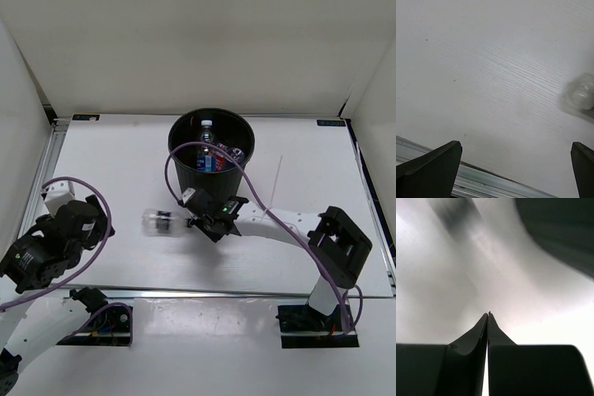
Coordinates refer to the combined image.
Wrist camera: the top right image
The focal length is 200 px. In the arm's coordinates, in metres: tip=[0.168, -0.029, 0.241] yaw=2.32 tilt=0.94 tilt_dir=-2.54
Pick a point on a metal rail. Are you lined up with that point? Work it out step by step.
Metal rail: pixel (490, 177)
Going straight down, the gripper lands at: (495, 137)
Offset right in the image ≈ -0.008 m
Offset up in the image ≈ -0.079 m
Image right, in the arm's axes = (cos(yaw), sin(yaw)) = (cos(2.32), sin(2.32)) = (-0.681, 0.732)
Image up, in the arm's axes = (-sin(yaw), cos(yaw)) = (-0.732, -0.681)
Move = offset right · image right + offset up · image up = -0.008 · (-0.681, 0.732) + (-0.079) · (-0.732, -0.681) = (0.063, 0.048) m
Goal = tip + move = (0.168, -0.029) + (0.063, 0.048) = (0.231, 0.019) m
Distance to move = √(0.063² + 0.048²) = 0.079 m
Lined up (within 0.02 m)? 0.079 ≥ 0.02, so no
